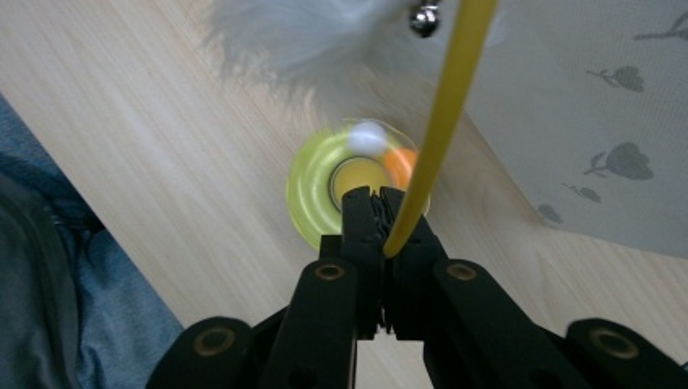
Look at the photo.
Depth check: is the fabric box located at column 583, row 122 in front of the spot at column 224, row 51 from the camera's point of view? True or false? true
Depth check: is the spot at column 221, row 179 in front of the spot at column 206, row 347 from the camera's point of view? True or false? false
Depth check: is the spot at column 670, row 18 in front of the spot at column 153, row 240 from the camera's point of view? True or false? true
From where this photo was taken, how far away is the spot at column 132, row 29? roughly 0.262 m
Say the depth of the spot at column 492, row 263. roughly 0.275 m
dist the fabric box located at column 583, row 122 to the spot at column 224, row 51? roughly 0.237 m
